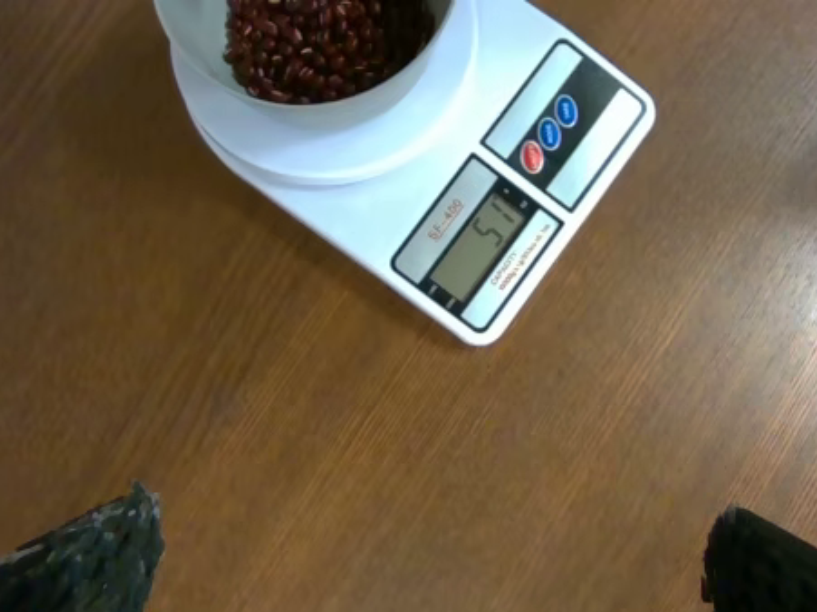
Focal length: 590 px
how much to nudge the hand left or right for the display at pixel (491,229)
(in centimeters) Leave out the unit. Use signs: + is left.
-2.3
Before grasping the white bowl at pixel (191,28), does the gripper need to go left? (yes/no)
yes
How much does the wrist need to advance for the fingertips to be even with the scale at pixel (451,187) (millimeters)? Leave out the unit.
211
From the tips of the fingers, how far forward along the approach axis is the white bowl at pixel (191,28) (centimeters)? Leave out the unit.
19.9
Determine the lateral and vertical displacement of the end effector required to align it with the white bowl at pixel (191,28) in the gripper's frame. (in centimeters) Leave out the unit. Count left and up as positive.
[10.4, 7.7]
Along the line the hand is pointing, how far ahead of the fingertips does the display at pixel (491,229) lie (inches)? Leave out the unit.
8.0
